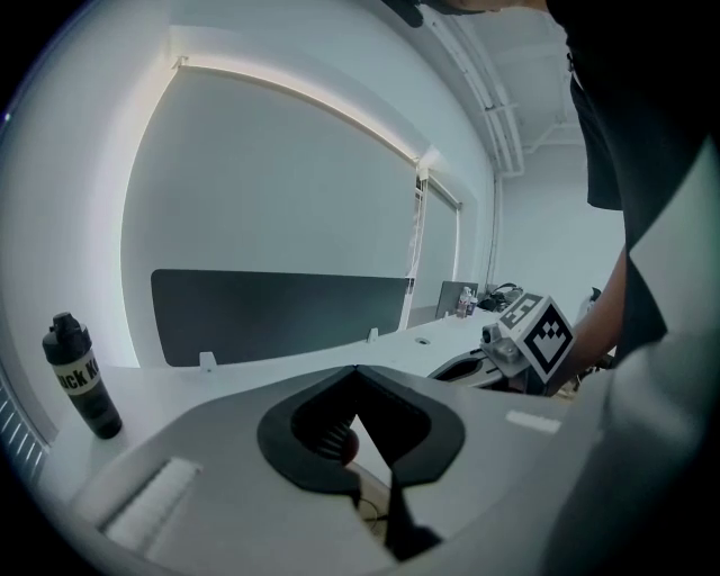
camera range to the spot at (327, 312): 511 millimetres
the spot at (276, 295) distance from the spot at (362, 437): 372 millimetres
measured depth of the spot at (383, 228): 854 millimetres
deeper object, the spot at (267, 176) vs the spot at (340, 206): the spot at (340, 206)
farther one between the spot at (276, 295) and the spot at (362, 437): the spot at (276, 295)
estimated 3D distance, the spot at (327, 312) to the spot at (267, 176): 510 millimetres
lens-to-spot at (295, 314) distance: 450 millimetres
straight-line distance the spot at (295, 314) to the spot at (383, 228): 630 millimetres
